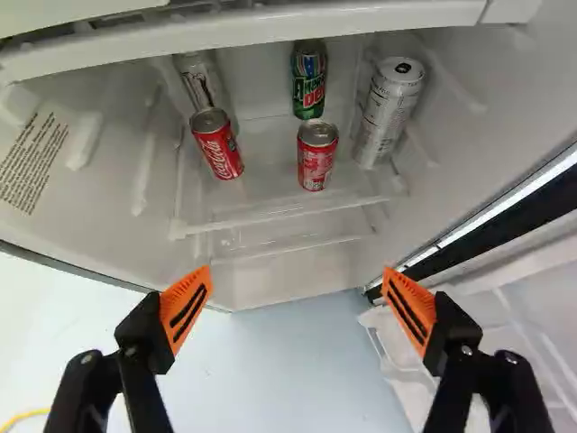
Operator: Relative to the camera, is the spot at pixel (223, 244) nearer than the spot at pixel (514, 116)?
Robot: no
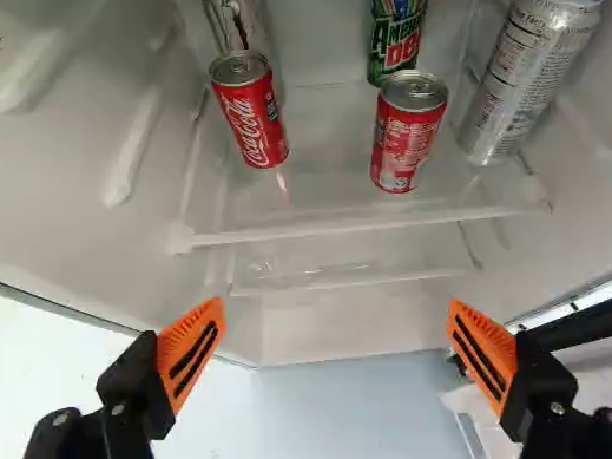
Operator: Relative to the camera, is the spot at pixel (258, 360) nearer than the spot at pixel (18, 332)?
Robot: yes
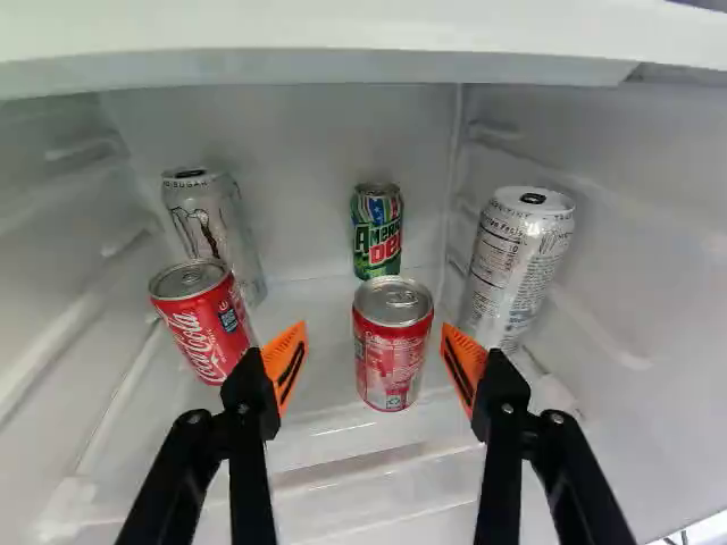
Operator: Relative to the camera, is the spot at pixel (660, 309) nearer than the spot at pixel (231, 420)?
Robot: no
